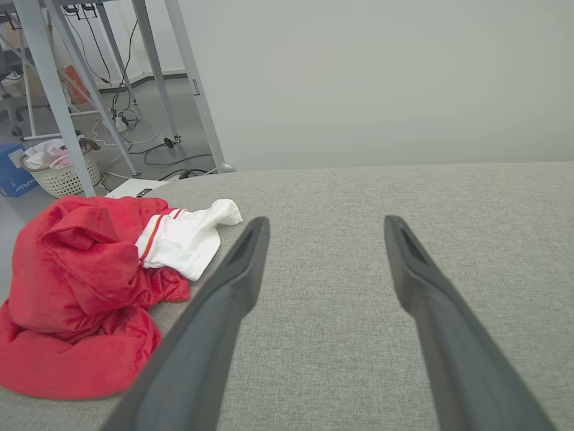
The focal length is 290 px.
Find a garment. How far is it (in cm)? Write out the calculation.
Position in the image: (72, 336)
Edge pixels: (56, 398), (127, 197)
Apparent size = √((127 - 56)² + (398 - 197)²) = 213 px
Actual size ≈ 18.4 cm
Distance from the camera = focal length · actual size / apparent size = 290 · 18.4 / 213 = 25.1 cm
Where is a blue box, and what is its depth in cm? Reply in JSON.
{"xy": [13, 180], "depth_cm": 120.8}
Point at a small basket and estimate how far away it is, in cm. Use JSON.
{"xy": [58, 181], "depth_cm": 113.0}
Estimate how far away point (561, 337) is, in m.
0.21
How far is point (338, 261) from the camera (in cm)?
29.1
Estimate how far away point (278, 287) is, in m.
0.27
